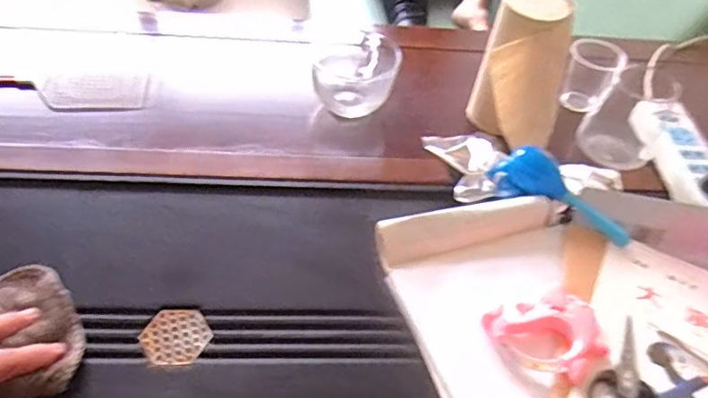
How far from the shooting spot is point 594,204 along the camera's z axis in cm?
62.6

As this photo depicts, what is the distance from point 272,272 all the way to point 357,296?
0.280 ft

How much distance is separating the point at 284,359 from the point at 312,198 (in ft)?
0.615

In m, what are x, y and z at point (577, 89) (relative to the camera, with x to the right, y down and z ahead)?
(0.303, -0.148, 0.790)

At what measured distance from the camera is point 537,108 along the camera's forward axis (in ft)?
2.284

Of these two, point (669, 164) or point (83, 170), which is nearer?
point (83, 170)

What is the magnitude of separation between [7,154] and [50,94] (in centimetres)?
10.7

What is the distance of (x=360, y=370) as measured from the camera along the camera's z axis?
50.1 cm

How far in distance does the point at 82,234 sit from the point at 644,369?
1.749 feet

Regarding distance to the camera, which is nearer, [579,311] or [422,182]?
[579,311]

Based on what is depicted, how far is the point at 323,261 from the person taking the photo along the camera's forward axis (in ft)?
1.856

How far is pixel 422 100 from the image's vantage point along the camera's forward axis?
2.487ft

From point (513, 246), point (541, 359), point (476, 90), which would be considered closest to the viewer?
point (541, 359)

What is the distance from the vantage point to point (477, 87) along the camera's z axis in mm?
721

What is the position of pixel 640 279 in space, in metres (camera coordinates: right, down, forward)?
(0.282, 0.079, 0.573)

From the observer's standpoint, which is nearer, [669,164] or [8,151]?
[8,151]

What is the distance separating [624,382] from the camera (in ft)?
1.599

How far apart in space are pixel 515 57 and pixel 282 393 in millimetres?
417

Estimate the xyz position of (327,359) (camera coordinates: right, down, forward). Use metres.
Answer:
(-0.024, 0.141, 0.509)

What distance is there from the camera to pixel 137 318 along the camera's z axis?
1.687 ft

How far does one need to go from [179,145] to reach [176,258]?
14.1cm

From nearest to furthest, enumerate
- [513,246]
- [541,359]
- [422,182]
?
1. [541,359]
2. [513,246]
3. [422,182]

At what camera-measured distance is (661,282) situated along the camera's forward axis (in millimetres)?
575
